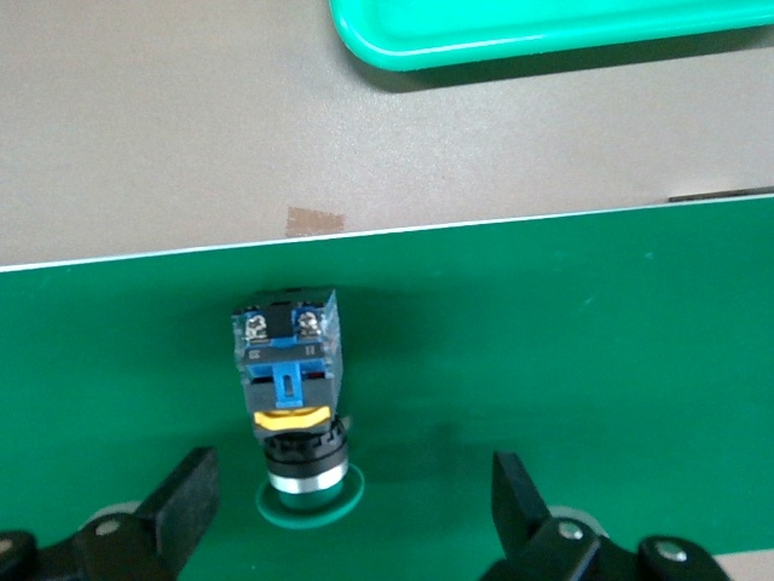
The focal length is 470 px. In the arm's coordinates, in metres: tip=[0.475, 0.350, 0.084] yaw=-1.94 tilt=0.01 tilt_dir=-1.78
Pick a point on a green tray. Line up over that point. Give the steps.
Green tray: pixel (396, 35)
Spot straight below the gripper: (361, 438)
Gap right in the picture ~ 0.017 m
Gap up in the picture ~ 0.175 m
Picture right, in the arm's axes = (cos(yaw), sin(yaw)) = (cos(-1.94), sin(-1.94)) = (-0.361, -0.933)
Picture up, in the arm's axes = (-sin(yaw), cos(yaw)) = (0.933, -0.361)
Move = gap right * picture right + gap up * picture up = 0.017 * (-0.361, -0.933) + 0.175 * (0.933, -0.361) = (0.157, -0.079) m
Goal = tip + move = (0.475, 0.350) + (0.157, -0.079) = (0.632, 0.271) m
Distance to move = sqrt(0.157**2 + (-0.079)**2) = 0.176 m
Already lined up (within 0.02 m)? 0.176 >= 0.02, so no
